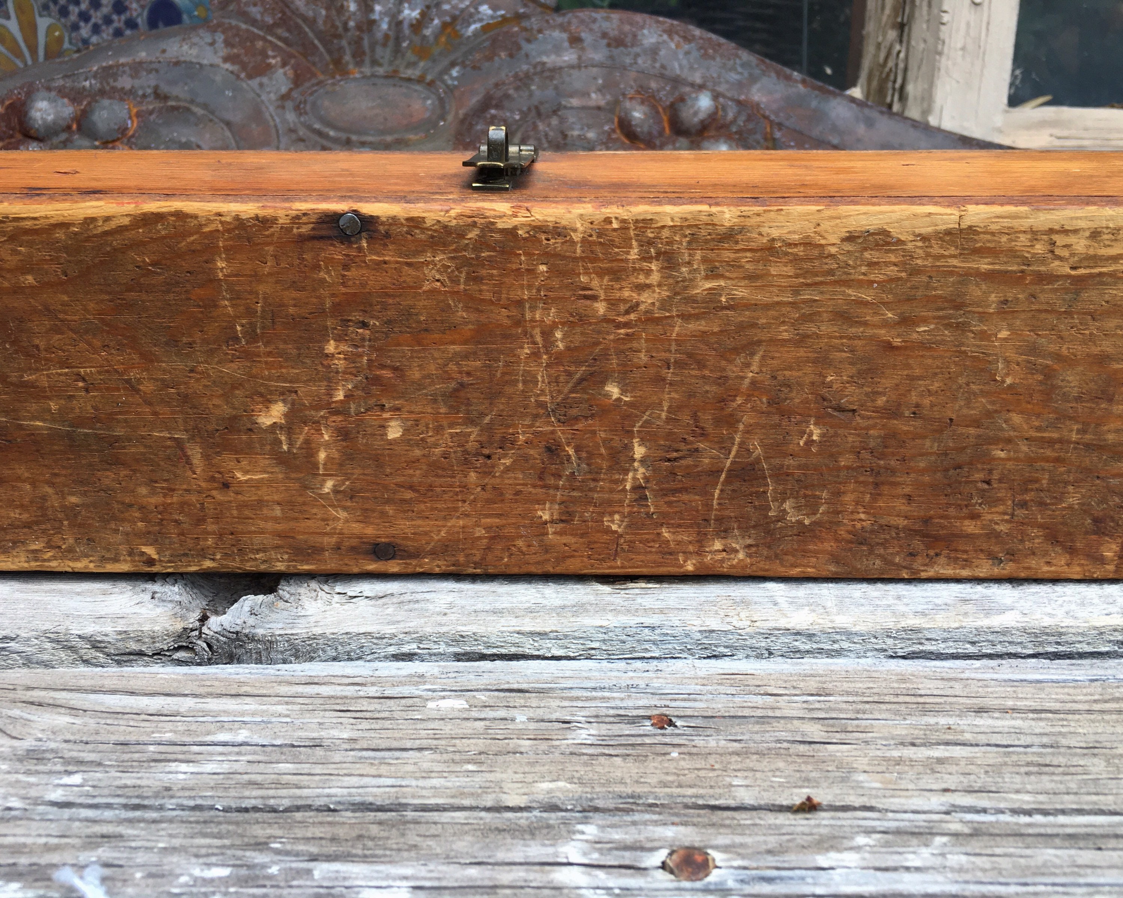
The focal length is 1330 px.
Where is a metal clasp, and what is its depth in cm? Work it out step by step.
Location: (500, 161)
Edges: (472, 184), (529, 144)
Span in pixels = sqrt((529 - 472)^2 + (184 - 144)^2) = 70 px
True span ≈ 2.2 cm
Distance from the camera = focal length * true span / span in pixels = 1330 * 2.2 / 70 = 41.8 cm
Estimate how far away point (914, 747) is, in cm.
35.0
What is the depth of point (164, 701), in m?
0.370
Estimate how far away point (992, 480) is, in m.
0.407
